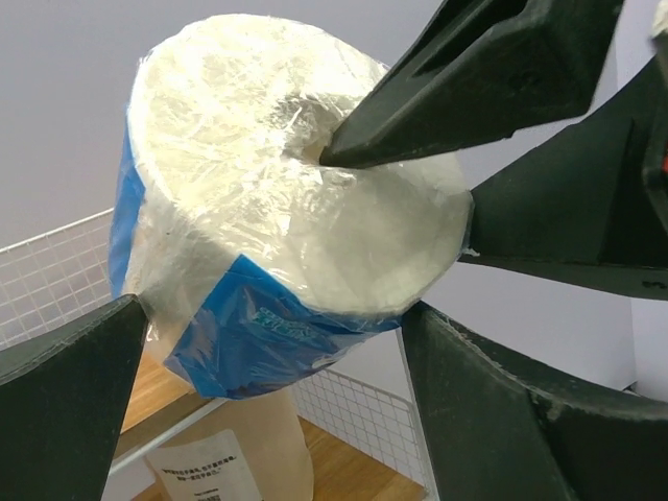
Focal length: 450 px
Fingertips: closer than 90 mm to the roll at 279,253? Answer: yes
